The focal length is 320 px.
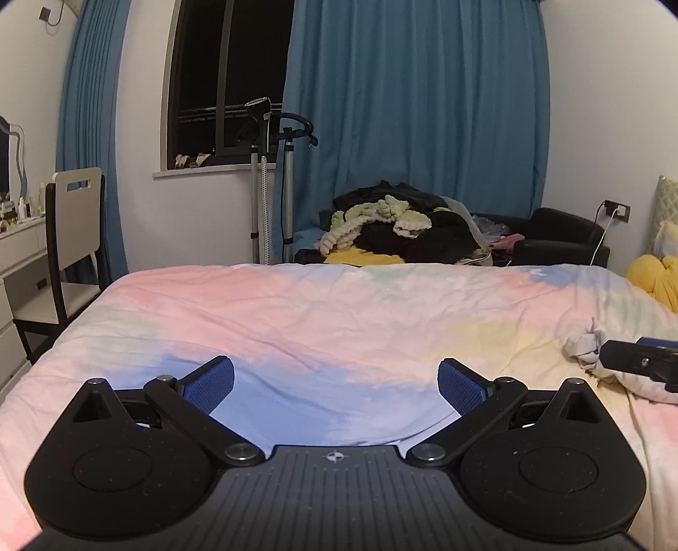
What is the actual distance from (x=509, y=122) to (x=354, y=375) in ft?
6.30

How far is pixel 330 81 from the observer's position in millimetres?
1397

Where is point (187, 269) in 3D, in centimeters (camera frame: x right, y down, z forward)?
(-32.0, -3.3, 63.6)

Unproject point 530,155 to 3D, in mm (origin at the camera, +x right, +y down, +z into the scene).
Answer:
(1263, -836, 1653)

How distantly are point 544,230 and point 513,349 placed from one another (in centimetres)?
157.9

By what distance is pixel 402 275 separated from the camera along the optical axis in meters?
0.70

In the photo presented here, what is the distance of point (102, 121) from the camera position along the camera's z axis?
1.23 meters

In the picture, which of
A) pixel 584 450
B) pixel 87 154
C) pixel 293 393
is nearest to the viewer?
pixel 584 450

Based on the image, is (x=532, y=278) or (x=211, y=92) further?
(x=211, y=92)

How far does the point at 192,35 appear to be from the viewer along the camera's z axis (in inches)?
51.19

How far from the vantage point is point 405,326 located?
51.9cm

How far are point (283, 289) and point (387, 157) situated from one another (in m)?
1.29

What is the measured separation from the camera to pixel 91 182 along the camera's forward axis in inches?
35.25

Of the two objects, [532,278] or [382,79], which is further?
[382,79]

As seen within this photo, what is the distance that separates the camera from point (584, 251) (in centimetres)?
113.9

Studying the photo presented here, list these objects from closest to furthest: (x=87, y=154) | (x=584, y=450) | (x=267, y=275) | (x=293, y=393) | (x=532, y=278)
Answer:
(x=584, y=450)
(x=293, y=393)
(x=267, y=275)
(x=532, y=278)
(x=87, y=154)

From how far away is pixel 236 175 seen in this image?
1569 mm

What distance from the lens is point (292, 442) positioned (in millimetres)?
283

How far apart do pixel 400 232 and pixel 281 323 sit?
0.94 meters

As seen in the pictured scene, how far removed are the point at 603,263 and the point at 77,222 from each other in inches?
92.58

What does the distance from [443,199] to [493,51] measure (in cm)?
110.8

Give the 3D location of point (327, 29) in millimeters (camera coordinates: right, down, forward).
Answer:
(-39, -1319, 1251)

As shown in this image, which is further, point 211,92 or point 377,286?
point 211,92
